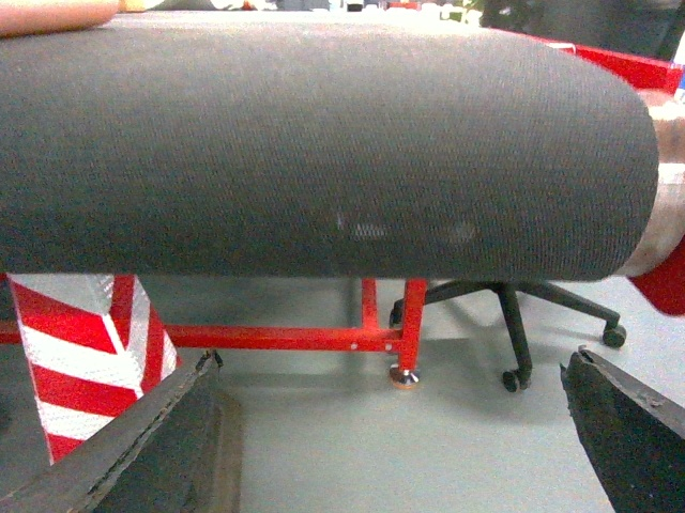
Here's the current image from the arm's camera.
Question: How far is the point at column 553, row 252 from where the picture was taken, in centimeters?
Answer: 15.9 cm

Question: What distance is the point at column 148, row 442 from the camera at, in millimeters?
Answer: 75 mm

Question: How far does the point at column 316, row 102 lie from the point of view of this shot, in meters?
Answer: 0.151 m

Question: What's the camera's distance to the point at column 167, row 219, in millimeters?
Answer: 155 mm

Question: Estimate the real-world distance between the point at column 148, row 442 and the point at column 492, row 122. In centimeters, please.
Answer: 14.1 cm

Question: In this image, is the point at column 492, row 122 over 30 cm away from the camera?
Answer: no

